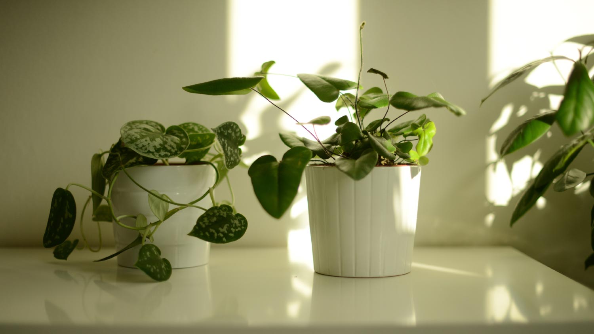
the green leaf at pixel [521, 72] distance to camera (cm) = 80.5
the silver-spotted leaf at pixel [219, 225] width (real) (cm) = 4.4
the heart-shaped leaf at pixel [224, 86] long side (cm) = 9.0
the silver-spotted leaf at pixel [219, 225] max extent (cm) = 7.1
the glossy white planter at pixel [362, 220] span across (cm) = 14.9
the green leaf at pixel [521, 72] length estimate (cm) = 11.4
